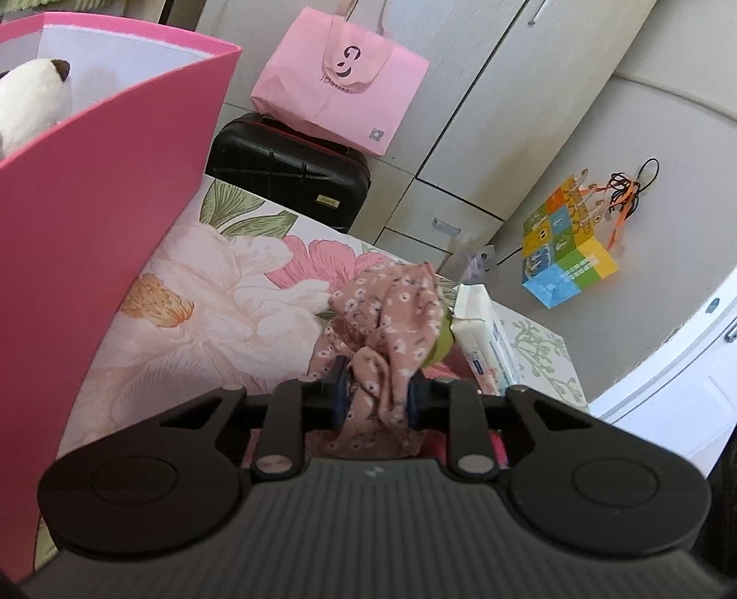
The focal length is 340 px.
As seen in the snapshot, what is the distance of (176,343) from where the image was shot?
0.146m

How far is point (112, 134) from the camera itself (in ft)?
0.248

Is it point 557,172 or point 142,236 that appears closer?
point 142,236

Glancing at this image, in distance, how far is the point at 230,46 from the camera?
0.162 meters

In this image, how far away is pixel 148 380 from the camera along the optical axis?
0.126m

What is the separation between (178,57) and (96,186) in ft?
0.476

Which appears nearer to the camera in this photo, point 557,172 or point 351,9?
point 351,9

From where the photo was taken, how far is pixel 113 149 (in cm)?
8.0

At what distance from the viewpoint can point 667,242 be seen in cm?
48.7

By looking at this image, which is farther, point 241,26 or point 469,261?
point 469,261

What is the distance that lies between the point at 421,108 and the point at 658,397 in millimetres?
895

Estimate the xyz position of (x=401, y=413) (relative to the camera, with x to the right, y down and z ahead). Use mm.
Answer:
(11, 46, 117)

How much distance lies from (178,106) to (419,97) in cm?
78.0

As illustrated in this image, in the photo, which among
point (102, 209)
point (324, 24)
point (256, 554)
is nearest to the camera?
point (256, 554)

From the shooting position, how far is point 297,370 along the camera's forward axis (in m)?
0.172

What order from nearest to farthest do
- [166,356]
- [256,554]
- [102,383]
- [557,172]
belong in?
[256,554], [102,383], [166,356], [557,172]

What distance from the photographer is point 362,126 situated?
66.4 cm

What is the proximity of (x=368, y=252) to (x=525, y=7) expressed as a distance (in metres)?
0.823

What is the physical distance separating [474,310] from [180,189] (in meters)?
0.192

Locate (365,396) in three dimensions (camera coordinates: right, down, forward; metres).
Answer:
(-0.002, 0.041, 0.123)

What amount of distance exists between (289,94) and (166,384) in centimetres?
65.2

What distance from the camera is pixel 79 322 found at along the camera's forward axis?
0.094 meters

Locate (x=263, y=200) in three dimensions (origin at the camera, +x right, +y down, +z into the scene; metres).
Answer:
(-0.086, -0.066, 0.257)
